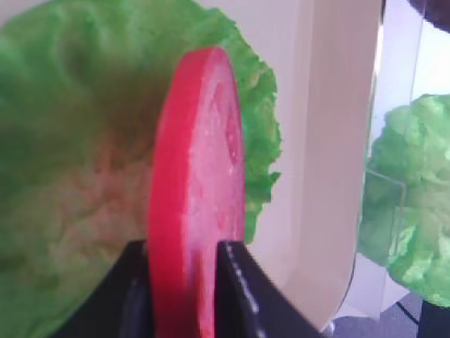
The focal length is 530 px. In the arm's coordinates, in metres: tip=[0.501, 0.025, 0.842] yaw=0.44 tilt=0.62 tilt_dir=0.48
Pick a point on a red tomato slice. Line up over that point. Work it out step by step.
Red tomato slice: pixel (198, 207)
Spot straight below the gripper: (105, 199)
Offset right in the picture ~ -0.007 m (measured parallel to the ground, though from here the point appears right of the landing spot)
Offset up in the picture ~ 0.021 m
Picture right, in the arm's axes = (cos(yaw), sin(yaw)) = (cos(0.44), sin(0.44)) = (0.905, 0.426)
Picture up, in the arm's axes = (-sin(yaw), cos(yaw)) = (-0.426, 0.905)
Move = offset right * picture right + offset up * picture up = -0.007 * (0.905, 0.426) + 0.021 * (-0.426, 0.905) = (-0.015, 0.016) m
Target = tip + move = (0.501, 0.025) + (-0.015, 0.016) = (0.486, 0.041) m
Length of the move = sqrt((-0.015)**2 + 0.016**2) = 0.022 m
Already lined up (within 0.02 m)? 0.022 >= 0.02, so no
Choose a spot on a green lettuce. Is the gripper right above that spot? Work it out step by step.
Green lettuce: pixel (31, 207)
Spot straight below the gripper: (105, 199)
Offset right in the picture ~ -0.021 m
Offset up in the picture ~ 0.004 m
Picture right, in the arm's axes = (cos(yaw), sin(yaw)) = (cos(0.44), sin(0.44)) = (0.905, 0.426)
Picture up, in the arm's axes = (-sin(yaw), cos(yaw)) = (-0.426, 0.905)
Move = offset right * picture right + offset up * picture up = -0.021 * (0.905, 0.426) + 0.004 * (-0.426, 0.905) = (-0.021, -0.005) m
Target = tip + move = (0.501, 0.025) + (-0.021, -0.005) = (0.480, 0.020) m
Length of the move = sqrt((-0.021)**2 + (-0.005)**2) = 0.022 m
Lined up (within 0.02 m)? 0.022 >= 0.02, so no
